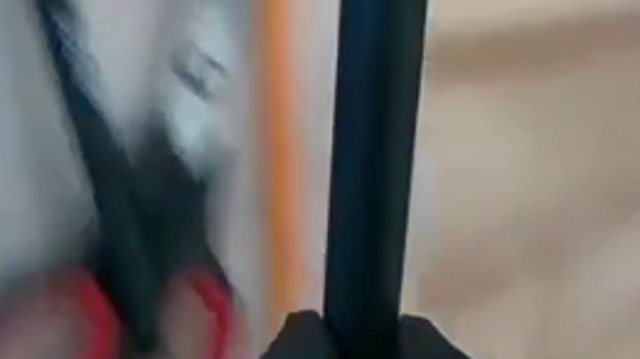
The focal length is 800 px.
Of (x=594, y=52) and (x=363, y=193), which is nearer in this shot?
(x=363, y=193)

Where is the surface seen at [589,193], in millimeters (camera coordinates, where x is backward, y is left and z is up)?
(-362, -120, -6)

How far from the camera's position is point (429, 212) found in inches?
11.43

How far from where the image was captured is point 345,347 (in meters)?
0.093

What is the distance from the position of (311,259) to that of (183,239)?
0.054 meters

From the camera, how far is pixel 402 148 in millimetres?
91

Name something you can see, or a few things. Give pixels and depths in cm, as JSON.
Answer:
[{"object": "orange pencil", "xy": [279, 57], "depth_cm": 24.2}, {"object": "black pen", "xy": [377, 131], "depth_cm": 8.9}]

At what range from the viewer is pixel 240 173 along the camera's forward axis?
0.759 ft

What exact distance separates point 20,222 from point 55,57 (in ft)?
0.132

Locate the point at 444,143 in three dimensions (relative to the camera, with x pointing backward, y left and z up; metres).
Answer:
(-0.296, -0.045, 0.013)

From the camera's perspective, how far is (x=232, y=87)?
0.230 metres

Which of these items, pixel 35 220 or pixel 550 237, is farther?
pixel 550 237

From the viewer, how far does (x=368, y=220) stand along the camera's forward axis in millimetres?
91

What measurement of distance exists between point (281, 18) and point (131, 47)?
2.04 inches

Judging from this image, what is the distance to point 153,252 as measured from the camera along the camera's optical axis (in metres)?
0.198

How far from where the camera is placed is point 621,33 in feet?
1.251

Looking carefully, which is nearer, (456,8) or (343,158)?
(343,158)

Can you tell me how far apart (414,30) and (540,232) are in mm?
265
